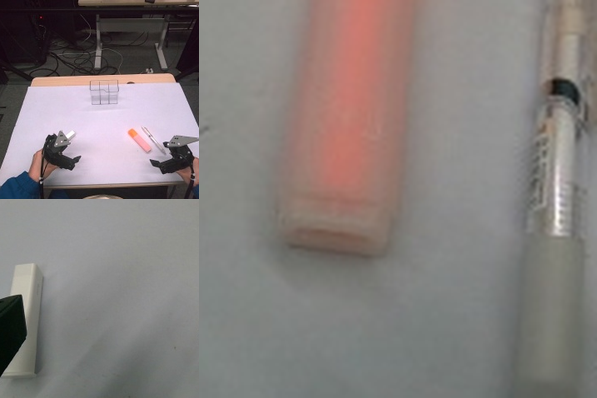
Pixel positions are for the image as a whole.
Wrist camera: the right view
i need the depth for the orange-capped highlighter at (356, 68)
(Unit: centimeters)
It's roughly 16.1 cm from the lens.
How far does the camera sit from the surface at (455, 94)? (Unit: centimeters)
18.1 cm, roughly.
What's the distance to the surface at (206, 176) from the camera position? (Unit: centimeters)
Roughly 15.8 cm.
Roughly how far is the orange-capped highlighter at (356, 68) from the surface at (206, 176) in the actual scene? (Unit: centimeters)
roughly 4.3 cm
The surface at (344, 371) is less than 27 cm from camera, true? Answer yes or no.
yes
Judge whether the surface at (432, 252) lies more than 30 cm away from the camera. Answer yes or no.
no
